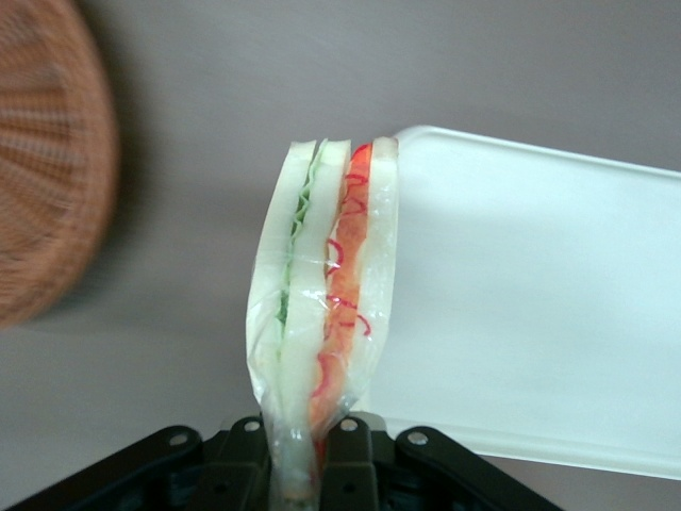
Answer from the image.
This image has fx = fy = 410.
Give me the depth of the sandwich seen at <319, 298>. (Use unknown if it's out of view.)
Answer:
Around 13.3 cm.
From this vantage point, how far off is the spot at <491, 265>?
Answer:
Around 32.3 cm.
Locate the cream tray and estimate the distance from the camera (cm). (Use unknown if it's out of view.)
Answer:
<532, 298>, 33.2 cm
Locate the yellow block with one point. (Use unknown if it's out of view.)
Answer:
unknown
